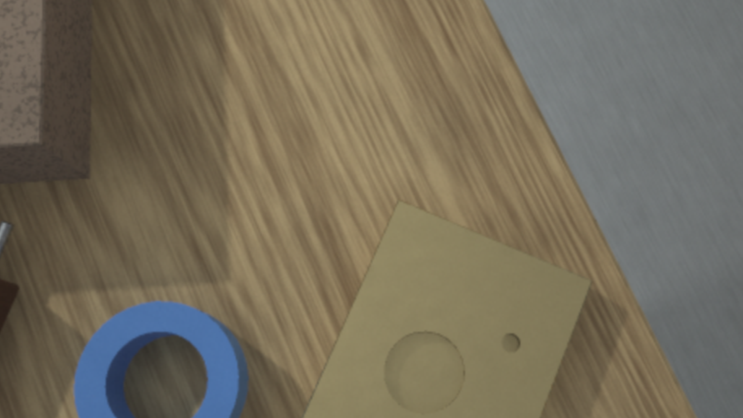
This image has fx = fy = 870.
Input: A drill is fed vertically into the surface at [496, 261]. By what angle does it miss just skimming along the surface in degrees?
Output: 90
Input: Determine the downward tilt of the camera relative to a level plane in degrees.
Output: 78
